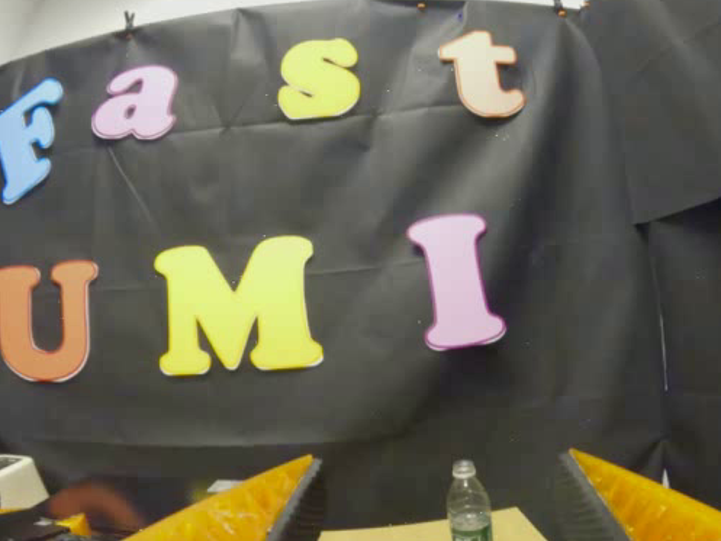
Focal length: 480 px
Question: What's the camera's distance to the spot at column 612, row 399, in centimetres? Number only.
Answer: 92.5

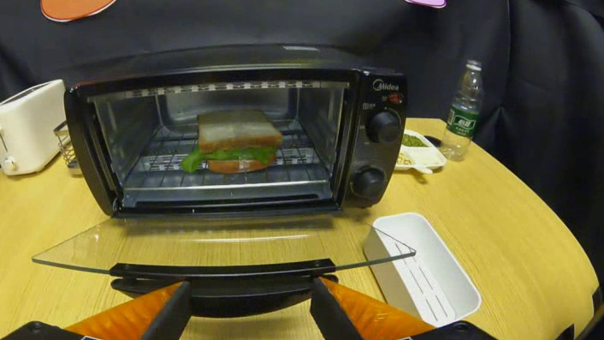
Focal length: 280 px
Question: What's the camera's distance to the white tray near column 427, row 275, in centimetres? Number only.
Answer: 20.9

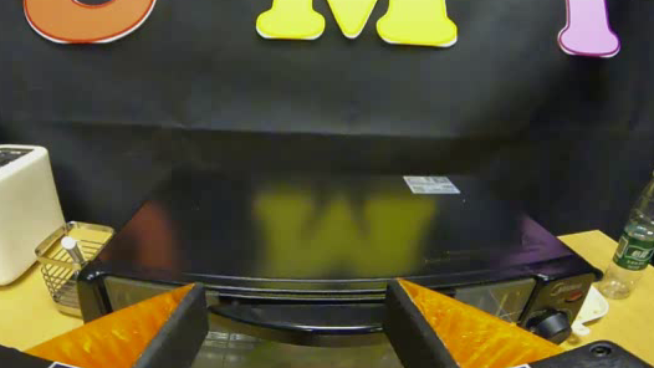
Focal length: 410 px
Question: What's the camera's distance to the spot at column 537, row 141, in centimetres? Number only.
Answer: 61.9

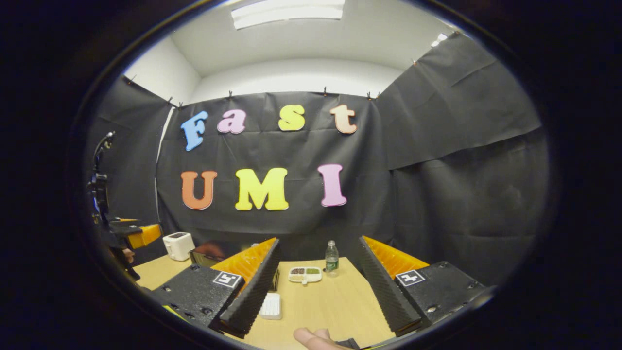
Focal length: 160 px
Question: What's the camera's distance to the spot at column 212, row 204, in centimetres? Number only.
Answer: 89.5

